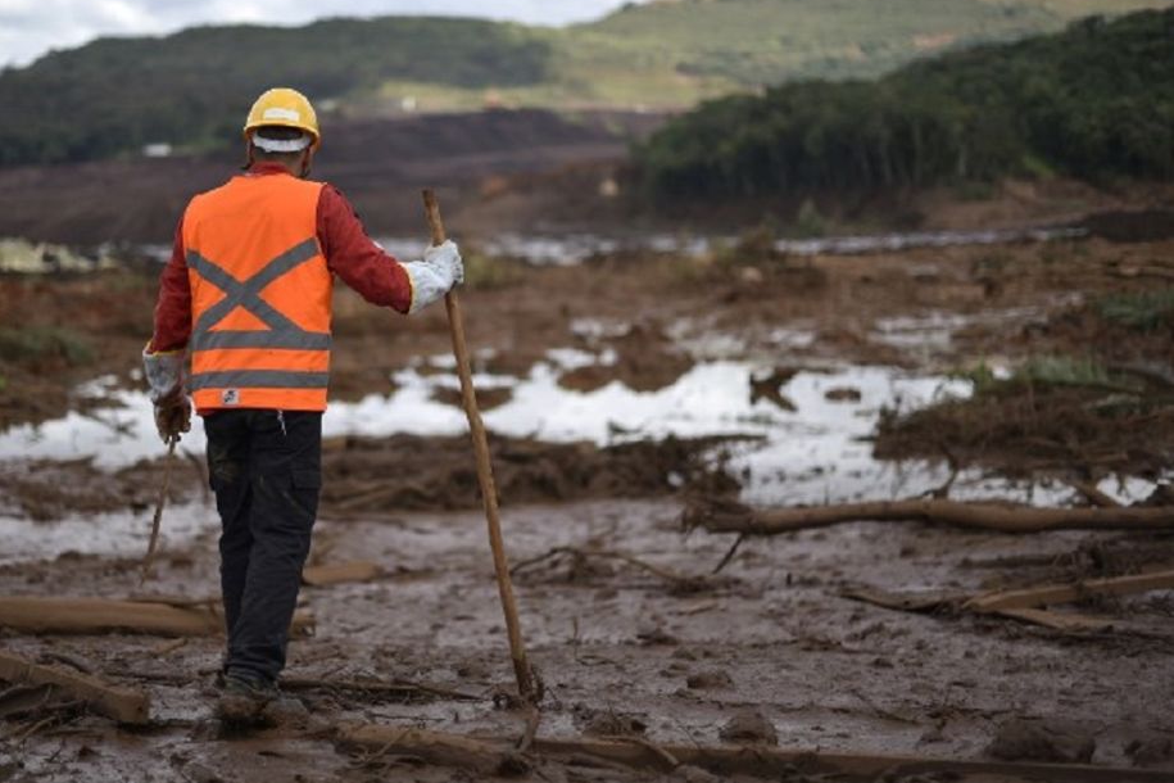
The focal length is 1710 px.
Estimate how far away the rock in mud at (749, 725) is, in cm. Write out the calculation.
Opposite edges: (719, 730), (778, 733)
True size: about 18.3 cm
Size in the image = sqrt((778 - 719)^2 + (733 - 730)^2) = 59 px
Depth = focal length * true size / size in the image = 1710 * 18.3 / 59 = 530.4 cm
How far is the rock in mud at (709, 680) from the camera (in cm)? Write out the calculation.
Opposite edges: (685, 680), (732, 678)
True size: about 17.1 cm
Size in the image = sqrt((732 - 685)^2 + (680 - 678)^2) = 47 px
Depth = focal length * true size / size in the image = 1710 * 17.1 / 47 = 622.1 cm
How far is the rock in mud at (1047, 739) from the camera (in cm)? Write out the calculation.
Opposite edges: (990, 737), (1096, 742)
True size: about 30.3 cm
Size in the image = sqrt((1096 - 990)^2 + (742 - 737)^2) = 106 px
Depth = focal length * true size / size in the image = 1710 * 30.3 / 106 = 488.8 cm
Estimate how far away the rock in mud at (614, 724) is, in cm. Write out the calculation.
Opposite edges: (583, 725), (647, 726)
True size: about 20.2 cm
Size in the image = sqrt((647 - 583)^2 + (726 - 725)^2) = 64 px
Depth = focal length * true size / size in the image = 1710 * 20.2 / 64 = 539.7 cm
